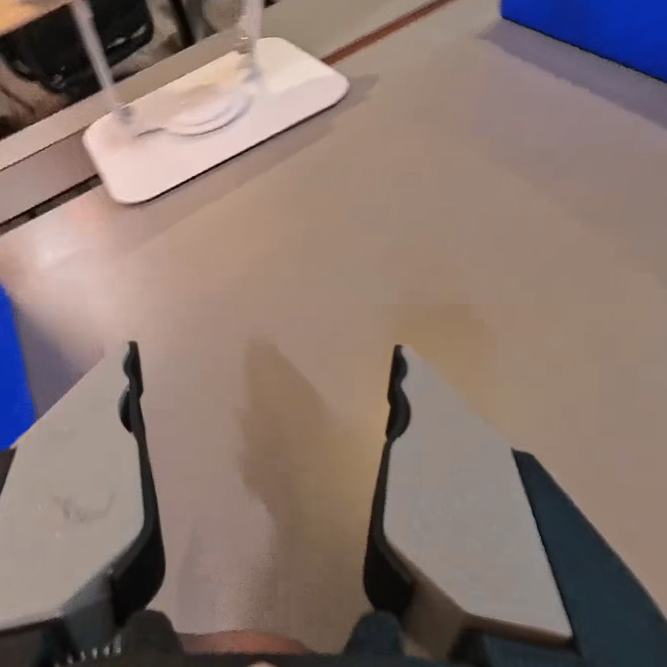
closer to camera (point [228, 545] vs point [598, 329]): point [228, 545]
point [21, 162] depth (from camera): 43.0 cm
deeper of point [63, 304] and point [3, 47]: point [3, 47]
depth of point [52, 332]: 28.6 cm
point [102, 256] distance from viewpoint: 32.8 cm
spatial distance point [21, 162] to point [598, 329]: 51.5 cm
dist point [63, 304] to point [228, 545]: 21.9 cm
